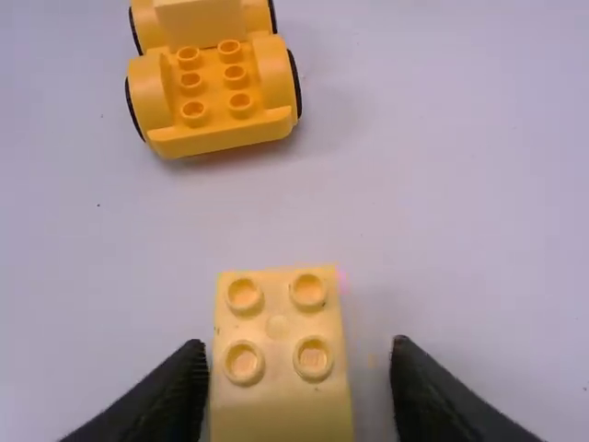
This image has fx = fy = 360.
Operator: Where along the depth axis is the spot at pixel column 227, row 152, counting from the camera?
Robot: The depth is 14.5 cm.
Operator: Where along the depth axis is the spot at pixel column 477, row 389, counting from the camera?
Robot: The depth is 9.8 cm.
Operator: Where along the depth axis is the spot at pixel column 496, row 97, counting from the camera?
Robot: The depth is 15.6 cm.
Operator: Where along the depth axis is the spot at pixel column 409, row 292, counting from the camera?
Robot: The depth is 11.3 cm.
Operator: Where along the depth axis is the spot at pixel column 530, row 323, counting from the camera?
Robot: The depth is 10.7 cm.
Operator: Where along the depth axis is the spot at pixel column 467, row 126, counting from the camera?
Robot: The depth is 14.8 cm.
